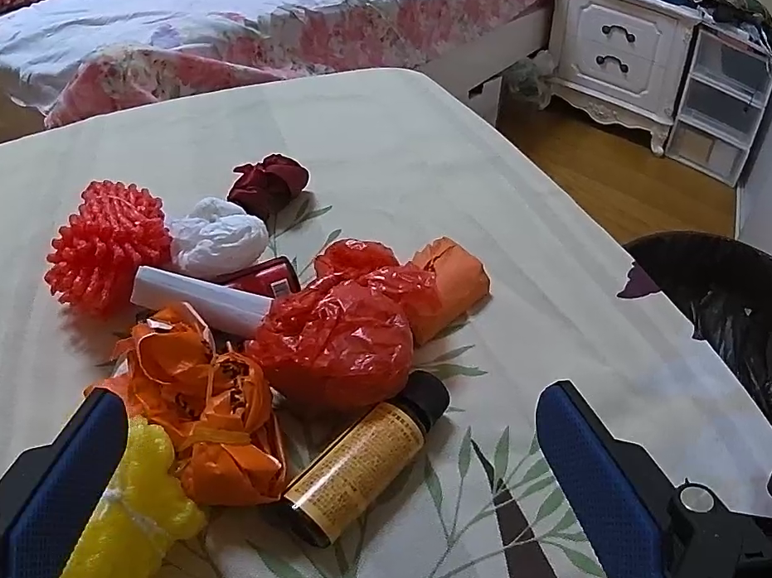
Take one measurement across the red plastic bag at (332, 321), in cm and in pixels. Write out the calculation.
Physical size ~ 4.8 cm
Opposite edges: (289, 294), (410, 371)
Size in pixels = sqrt((410 - 289)**2 + (371 - 294)**2) = 143 px
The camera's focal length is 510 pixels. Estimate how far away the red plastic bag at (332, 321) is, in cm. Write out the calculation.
Depth = focal length * physical size / size in pixels = 510 * 4.8 / 143 = 17.1 cm
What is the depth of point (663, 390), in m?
0.180
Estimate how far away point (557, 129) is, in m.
1.671
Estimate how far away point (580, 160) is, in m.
1.520
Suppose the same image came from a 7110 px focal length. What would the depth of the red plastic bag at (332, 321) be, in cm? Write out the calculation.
Depth = focal length * physical size / size in pixels = 7110 * 4.8 / 143 = 238.7 cm
